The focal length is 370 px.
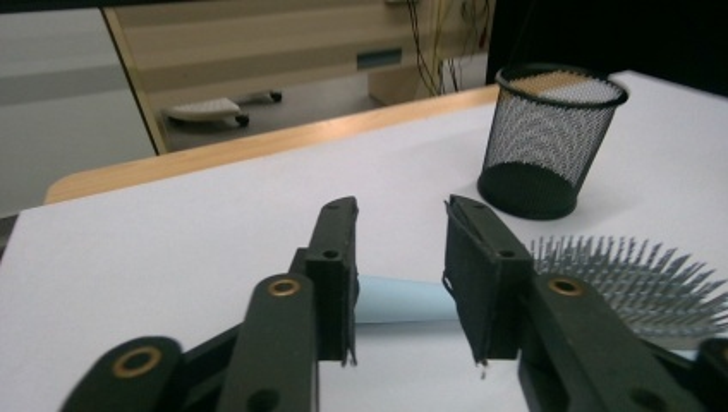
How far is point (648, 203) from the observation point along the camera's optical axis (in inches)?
12.39

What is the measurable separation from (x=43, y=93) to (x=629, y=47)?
1652 mm

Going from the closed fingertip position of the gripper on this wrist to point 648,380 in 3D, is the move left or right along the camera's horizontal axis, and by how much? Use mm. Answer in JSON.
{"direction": "right", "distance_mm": 26}

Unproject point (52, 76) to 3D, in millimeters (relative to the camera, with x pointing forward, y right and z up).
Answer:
(1046, -883, 367)

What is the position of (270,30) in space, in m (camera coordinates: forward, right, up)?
(1.286, -0.326, 0.611)

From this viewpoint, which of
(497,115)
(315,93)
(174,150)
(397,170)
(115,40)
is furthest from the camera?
(315,93)

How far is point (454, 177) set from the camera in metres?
0.348

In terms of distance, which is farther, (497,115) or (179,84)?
(179,84)

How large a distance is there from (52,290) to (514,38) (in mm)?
1540

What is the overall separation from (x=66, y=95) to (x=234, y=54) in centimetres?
50.9

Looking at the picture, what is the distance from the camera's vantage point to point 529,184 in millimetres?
283

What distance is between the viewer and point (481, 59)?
178.3cm

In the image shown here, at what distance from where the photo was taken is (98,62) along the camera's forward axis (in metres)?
1.086

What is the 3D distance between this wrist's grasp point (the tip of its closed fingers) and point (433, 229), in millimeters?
181

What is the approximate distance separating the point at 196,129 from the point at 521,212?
6.059ft

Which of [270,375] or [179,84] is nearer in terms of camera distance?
[270,375]

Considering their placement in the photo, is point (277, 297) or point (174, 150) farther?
point (174, 150)

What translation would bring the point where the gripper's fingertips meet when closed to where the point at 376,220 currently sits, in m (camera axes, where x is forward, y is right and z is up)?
(0.183, 0.000, -0.004)

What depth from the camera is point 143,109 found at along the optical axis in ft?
3.994

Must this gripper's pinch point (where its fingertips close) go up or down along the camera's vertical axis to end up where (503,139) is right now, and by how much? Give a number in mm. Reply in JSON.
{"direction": "up", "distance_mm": 58}

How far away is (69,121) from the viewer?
1118 mm

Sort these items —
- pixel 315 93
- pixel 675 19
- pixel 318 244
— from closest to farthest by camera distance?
pixel 318 244 → pixel 675 19 → pixel 315 93

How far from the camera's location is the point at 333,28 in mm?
1385

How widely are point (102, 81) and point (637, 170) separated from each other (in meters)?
1.340

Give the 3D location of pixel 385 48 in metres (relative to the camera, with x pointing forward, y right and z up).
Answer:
(1.526, 0.086, 0.645)

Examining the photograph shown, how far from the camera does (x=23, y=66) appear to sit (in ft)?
3.303

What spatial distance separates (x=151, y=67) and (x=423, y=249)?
1.262m
